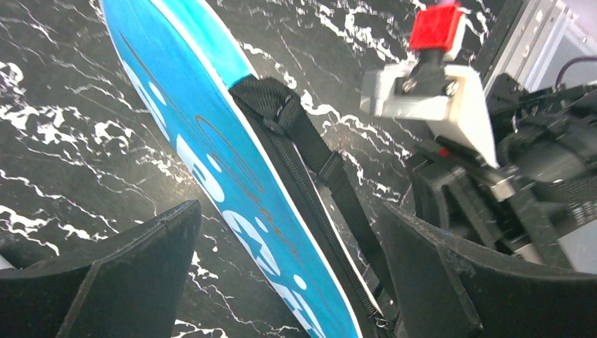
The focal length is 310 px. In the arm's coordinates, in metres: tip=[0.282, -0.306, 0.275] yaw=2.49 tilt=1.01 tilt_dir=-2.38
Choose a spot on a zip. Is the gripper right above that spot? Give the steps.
Zip: pixel (297, 175)
Where the gripper would land: (268, 207)
Error right in the picture ≈ 0.012 m
Error up in the picture ≈ 0.019 m
Picture right, in the arm's axes = (cos(yaw), sin(yaw)) = (cos(2.49), sin(2.49)) = (-0.795, 0.606)
Picture up, in the arm's axes = (-sin(yaw), cos(yaw)) = (-0.606, -0.795)
Move = error right × picture right + error up × picture up = 0.012 × (-0.795, 0.606) + 0.019 × (-0.606, -0.795) = (-0.021, -0.008) m
New position = tip + move = (0.282, -0.306) + (-0.021, -0.008) = (0.261, -0.314) m
Distance to move = √((-0.021)² + (-0.008)²) = 0.022 m
Lined up (within 0.02 m)? 0.022 ≥ 0.02, so no
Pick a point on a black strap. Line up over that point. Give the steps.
Black strap: pixel (270, 98)
Where the gripper would land: (268, 207)
Error right in the picture ≈ -0.008 m
Error up in the picture ≈ 0.057 m
Picture right, in the arm's axes = (cos(yaw), sin(yaw)) = (cos(2.49), sin(2.49)) = (-0.795, 0.606)
Picture up, in the arm's axes = (-sin(yaw), cos(yaw)) = (-0.606, -0.795)
Move = error right × picture right + error up × picture up = -0.008 × (-0.795, 0.606) + 0.057 × (-0.606, -0.795) = (-0.028, -0.050) m
New position = tip + move = (0.282, -0.306) + (-0.028, -0.050) = (0.254, -0.356) m
Distance to move = √((-0.028)² + (-0.050)²) = 0.057 m
Lined up before the move (within 0.02 m)? 0.057 ≥ 0.02, so no
